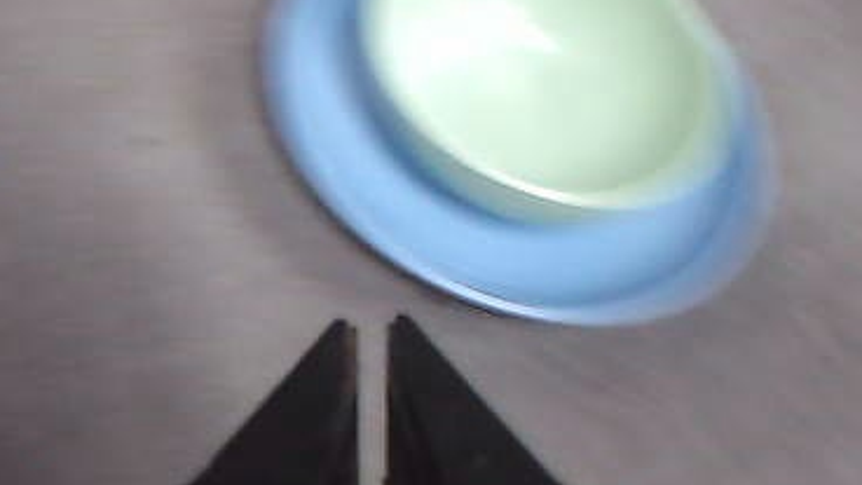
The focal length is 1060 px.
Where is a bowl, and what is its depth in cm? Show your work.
Position in the image: (546, 71)
Opposite edges: (368, 66), (724, 66)
Size in the image = 724 - 368 = 356 px
Actual size: about 14.5 cm
Depth = focal length * actual size / size in the image = 1060 * 14.5 / 356 = 43.2 cm
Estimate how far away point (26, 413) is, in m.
0.341
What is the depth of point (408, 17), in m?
0.427
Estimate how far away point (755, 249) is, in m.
0.438
